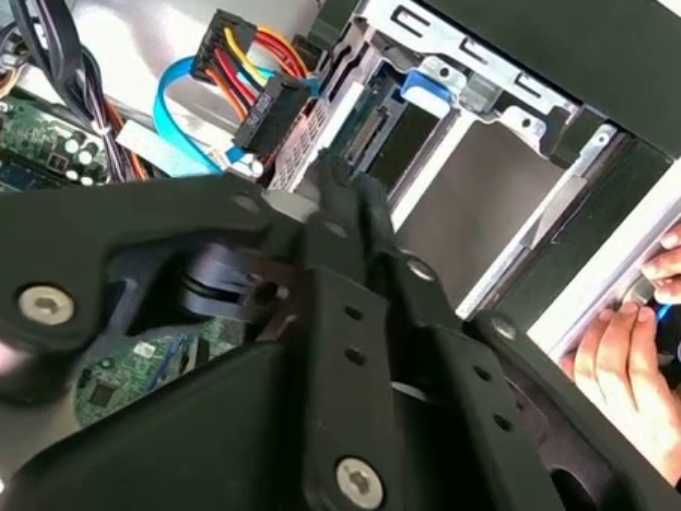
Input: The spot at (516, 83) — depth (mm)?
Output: 195 millimetres
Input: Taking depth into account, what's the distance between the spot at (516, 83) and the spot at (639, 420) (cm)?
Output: 33.4 centimetres
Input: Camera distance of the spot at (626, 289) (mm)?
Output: 453 millimetres
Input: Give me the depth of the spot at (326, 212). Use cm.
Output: 13.3 centimetres
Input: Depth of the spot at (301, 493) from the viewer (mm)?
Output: 62 millimetres
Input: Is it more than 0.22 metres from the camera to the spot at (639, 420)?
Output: Yes
